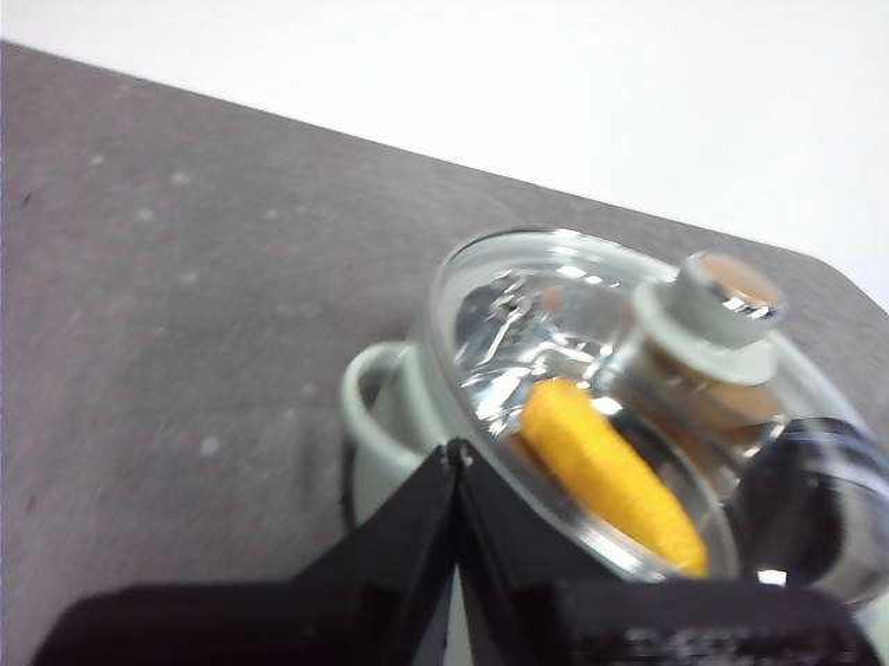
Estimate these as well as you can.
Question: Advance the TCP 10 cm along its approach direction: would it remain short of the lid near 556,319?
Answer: Yep

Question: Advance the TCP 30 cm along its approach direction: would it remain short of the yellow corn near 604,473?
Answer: Nope

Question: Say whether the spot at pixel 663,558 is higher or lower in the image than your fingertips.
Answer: Lower

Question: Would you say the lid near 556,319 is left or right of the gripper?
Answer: Right

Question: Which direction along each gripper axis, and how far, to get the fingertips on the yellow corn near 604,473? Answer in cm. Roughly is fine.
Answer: 8 cm right, 11 cm down and 16 cm forward

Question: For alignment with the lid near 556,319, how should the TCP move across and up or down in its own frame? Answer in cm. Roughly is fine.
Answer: 6 cm right and 6 cm down

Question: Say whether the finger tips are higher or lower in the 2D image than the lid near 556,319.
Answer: Lower

